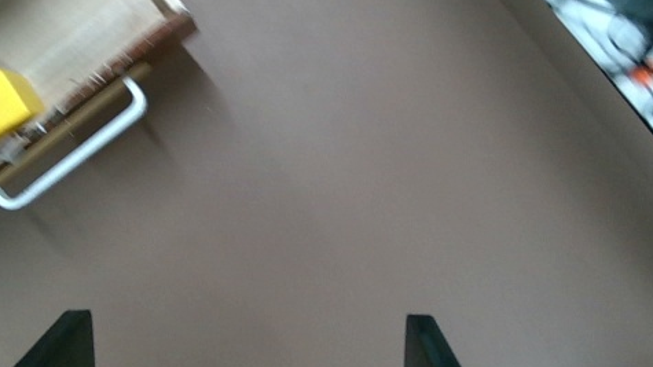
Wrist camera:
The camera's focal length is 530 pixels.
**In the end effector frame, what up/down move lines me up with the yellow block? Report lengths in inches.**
Up 2.1 inches

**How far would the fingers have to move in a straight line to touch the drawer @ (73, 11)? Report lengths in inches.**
About 17.6 inches

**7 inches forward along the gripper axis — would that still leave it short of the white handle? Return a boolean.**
True

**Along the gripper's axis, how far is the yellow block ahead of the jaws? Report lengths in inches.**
About 12.3 inches

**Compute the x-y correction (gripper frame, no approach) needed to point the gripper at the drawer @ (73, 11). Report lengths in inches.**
Left 7.8 inches and up 5.4 inches

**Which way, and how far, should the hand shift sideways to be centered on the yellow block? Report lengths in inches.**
Left 9.4 inches

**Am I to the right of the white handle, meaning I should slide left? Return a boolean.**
True

